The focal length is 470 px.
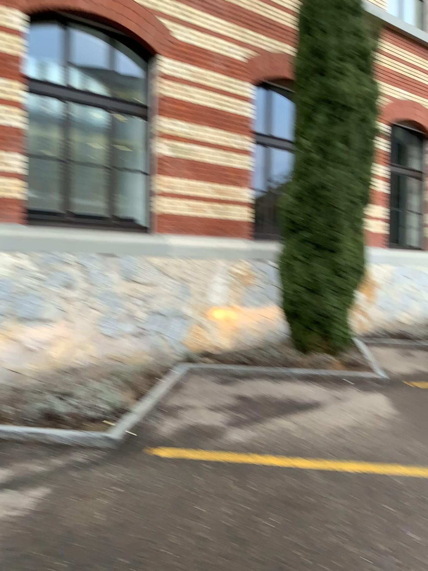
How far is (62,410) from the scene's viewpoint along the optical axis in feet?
12.6

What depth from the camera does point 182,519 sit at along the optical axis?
2514mm

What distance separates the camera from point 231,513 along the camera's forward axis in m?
2.61

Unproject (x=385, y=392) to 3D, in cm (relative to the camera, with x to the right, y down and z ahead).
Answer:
(176, 116, 482)

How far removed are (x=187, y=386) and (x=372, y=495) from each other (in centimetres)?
233

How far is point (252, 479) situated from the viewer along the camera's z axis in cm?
300

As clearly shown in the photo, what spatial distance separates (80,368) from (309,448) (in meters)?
2.54

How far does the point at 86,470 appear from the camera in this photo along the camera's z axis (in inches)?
124

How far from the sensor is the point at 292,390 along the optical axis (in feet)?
15.6

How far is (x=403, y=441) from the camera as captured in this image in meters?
3.77

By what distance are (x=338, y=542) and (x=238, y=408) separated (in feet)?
6.88

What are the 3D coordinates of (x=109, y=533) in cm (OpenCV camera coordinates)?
(-52, 127, 236)

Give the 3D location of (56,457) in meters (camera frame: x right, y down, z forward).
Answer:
(-1.11, 1.26, 3.34)

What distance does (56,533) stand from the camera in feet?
7.81

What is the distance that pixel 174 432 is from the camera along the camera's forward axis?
378 cm
